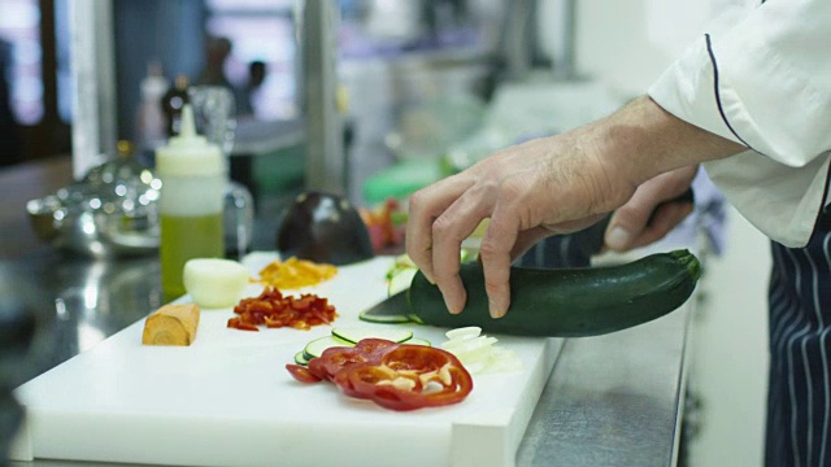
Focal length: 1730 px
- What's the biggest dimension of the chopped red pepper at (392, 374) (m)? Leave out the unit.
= 0.14
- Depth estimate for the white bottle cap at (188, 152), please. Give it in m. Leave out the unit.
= 1.71
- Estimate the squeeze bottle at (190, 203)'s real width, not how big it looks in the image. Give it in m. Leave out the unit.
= 0.06
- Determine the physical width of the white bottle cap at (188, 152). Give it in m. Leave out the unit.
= 0.07
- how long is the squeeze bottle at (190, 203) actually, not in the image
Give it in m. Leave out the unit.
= 0.18
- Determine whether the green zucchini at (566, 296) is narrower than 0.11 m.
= Yes
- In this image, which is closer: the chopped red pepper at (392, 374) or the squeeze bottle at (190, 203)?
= chopped red pepper
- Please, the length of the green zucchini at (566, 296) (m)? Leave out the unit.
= 0.24
